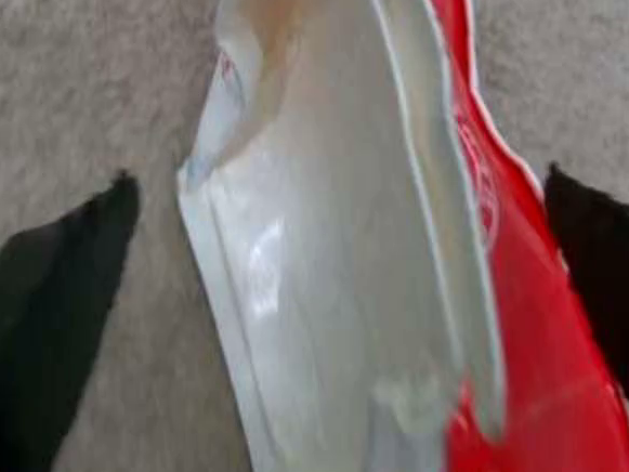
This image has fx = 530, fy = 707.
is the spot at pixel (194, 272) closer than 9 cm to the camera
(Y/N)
N
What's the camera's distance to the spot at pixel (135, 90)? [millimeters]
Approximately 128 mm.
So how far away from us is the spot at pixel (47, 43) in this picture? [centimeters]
I'd say 12.3 cm.
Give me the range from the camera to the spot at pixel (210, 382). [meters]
Its depth is about 0.119 m.
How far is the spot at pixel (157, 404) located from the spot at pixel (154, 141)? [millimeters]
Straight line: 47 mm.
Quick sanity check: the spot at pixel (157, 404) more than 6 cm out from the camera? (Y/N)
Y
